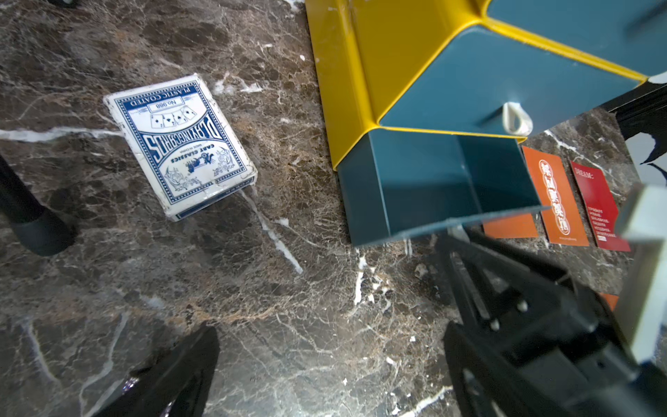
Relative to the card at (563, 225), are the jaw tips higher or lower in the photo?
lower
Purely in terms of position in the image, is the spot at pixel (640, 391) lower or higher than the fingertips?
lower
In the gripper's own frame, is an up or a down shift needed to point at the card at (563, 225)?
down
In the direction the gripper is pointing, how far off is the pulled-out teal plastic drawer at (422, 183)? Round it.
7 in
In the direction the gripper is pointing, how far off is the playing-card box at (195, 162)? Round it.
4 in
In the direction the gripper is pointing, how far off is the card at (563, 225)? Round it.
9 in
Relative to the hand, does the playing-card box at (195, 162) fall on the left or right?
left
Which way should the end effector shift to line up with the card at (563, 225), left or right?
right
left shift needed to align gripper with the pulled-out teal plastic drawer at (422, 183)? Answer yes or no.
no
